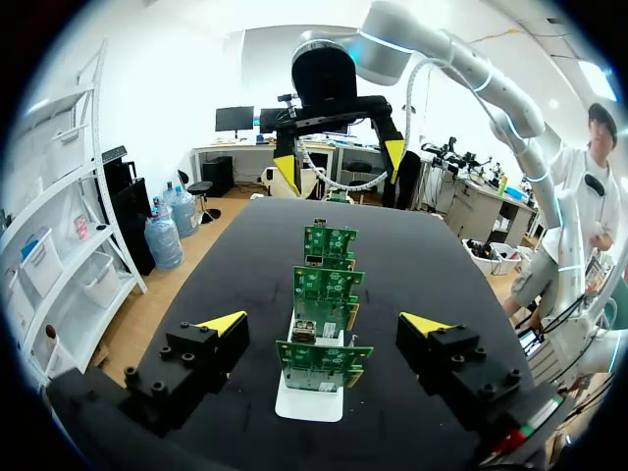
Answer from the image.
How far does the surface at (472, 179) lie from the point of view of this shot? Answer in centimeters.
168 centimeters.
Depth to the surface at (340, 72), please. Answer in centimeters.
Roughly 16 centimeters.
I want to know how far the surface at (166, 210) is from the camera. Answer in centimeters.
132 centimeters from the camera.
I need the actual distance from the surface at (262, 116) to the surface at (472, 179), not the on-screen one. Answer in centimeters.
I get 257 centimeters.
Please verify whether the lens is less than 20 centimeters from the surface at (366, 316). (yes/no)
no
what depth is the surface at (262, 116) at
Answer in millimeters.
The surface at (262, 116) sits about 2206 millimeters away.
